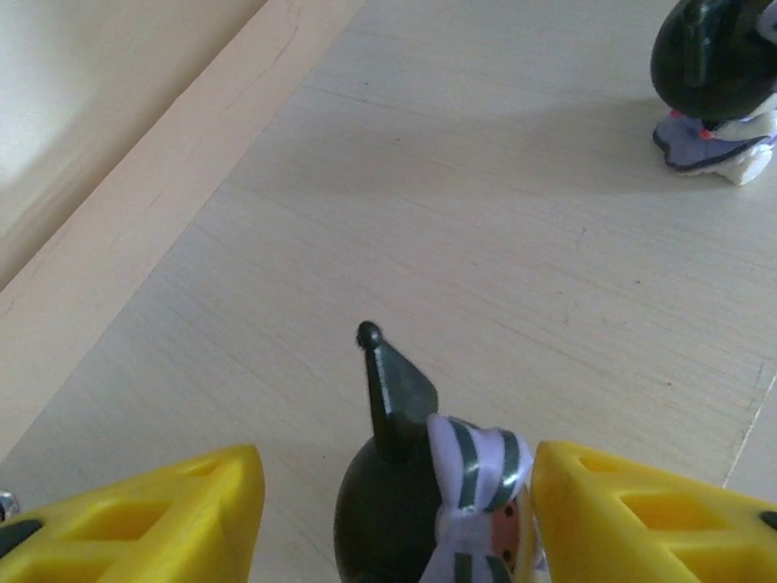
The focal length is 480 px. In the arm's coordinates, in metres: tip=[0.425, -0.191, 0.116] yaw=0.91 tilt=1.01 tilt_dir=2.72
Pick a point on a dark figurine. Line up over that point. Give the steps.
Dark figurine: pixel (393, 498)
Where the gripper would land: (397, 468)
Error right in the image ≈ 0.002 m
Error up in the image ≈ -0.006 m
Image right, in the arm's axes = (cos(yaw), sin(yaw)) = (cos(0.91), sin(0.91)) = (0.614, 0.790)
Image up, in the arm's axes = (-sin(yaw), cos(yaw)) = (-0.790, 0.614)
Move = error right × image right + error up × image up = 0.002 × (0.614, 0.790) + (-0.006) × (-0.790, 0.614) = (0.006, -0.002) m
New position = tip + move = (0.425, -0.191) + (0.006, -0.002) = (0.431, -0.193) m
Length of the move = √(0.006² + (-0.002)²) = 0.006 m
Already lined up (within 0.02 m)? 0.006 < 0.02, so yes
